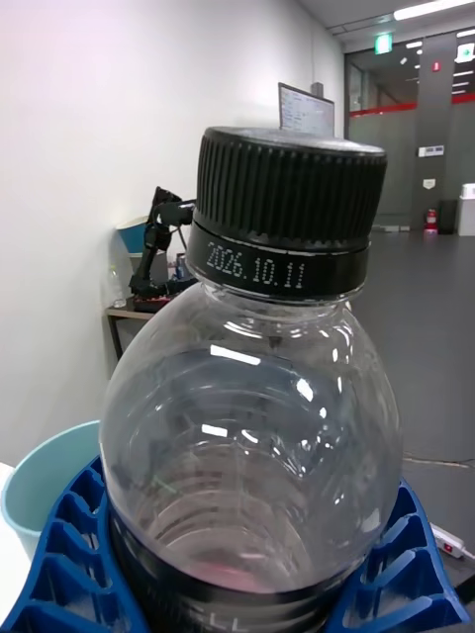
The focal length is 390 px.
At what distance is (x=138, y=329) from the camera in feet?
7.098

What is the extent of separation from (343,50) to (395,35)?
2.192ft

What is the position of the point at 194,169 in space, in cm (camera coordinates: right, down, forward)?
(-25.3, -96.6, 249.8)

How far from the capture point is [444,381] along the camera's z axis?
7.508 ft

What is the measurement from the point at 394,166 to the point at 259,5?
352.4 cm

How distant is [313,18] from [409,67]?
1.909 m

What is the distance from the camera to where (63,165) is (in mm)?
1651

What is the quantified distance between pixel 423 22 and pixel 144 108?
4783 mm

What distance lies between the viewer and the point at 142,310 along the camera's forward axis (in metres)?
1.834

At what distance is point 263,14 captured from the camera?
3200 millimetres

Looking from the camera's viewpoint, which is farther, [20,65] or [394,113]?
[394,113]

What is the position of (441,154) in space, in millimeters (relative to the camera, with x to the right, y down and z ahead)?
(2968, -2354, 5488)

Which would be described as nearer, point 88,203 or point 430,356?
point 88,203

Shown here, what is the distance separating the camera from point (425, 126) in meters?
5.460

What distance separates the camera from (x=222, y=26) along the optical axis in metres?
2.645

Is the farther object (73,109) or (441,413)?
(441,413)

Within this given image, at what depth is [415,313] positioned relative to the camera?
3.215 m
